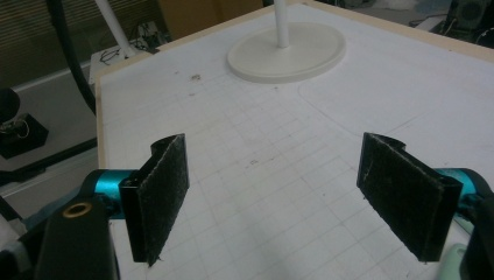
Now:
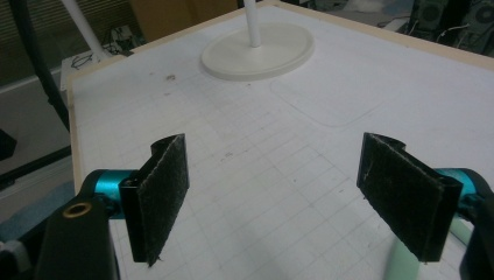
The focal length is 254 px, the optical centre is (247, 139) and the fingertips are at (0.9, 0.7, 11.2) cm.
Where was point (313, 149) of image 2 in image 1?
[345, 162]
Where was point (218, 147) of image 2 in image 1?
[243, 153]
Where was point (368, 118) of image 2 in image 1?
[406, 129]
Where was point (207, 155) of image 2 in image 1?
[232, 162]
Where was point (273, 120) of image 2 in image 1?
[301, 127]
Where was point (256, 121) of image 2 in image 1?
[283, 128]
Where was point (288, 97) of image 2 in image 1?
[317, 102]
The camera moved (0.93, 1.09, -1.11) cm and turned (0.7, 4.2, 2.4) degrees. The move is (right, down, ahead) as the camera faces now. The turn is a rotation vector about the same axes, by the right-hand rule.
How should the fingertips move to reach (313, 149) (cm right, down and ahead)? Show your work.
In image 1: (345, 162)
Lens distortion: small
Without the rotation = (345, 162) rotated by (-0.7, -4.2, -2.4) degrees = (325, 161)
Disparity in x = 325 − 313 = 12 px
Pixels from centre = 325 − 247 = 78 px
Depth = (focal length × move right − pixels from centre × move ahead) / disparity = (254 × 0.93 − 78 × (-1.11)) / 12 = (236.22 − (-86.58)) / 12 = 322.8 / 12 = 26.9 cm
Right of the camera = (x − centre x) × depth / focal length = (313 − 247) × 26.9 / 254 = 7.0 cm
Down from the camera = (y − centre y) × depth / focal length = (149 − 139) × 26.9 / 254 = 1.1 cm
From the fingertips = (right, down, depth) − fingertips = (7.0, 1.1, 26.9) − (0.9, 0.7, 11.2) = (6.1, 0.4, 15.7) cm
Is that point where the fingertips would close? no
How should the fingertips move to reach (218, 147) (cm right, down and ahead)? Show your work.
In image 1: (243, 153)
Lens distortion: small
Without the rotation = (243, 153) rotated by (-0.7, -4.2, -2.4) degrees = (225, 157)
Disparity in y = 157 − 147 = 10 px
Pixels from centre = 157 − 139 = 18 px
Depth = (focal length × move down − pixels from centre × move ahead) / disparity = (254 × 1.09 − 18 × (-1.11)) / 10 = (276.86 − (-19.98)) / 10 = 296.84 / 10 = 29.7 cm
Right of the camera = (x − centre x) × depth / focal length = (218 − 247) × 29.7 / 254 = -3.4 cm
Down from the camera = (y − centre y) × depth / focal length = (147 − 139) × 29.7 / 254 = 0.9 cm
From the fingertips = (right, down, depth) − fingertips = (-3.4, 0.9, 29.7) − (0.9, 0.7, 11.2) = (-4.3, 0.2, 18.5) cm
Is that point where the fingertips would close? no
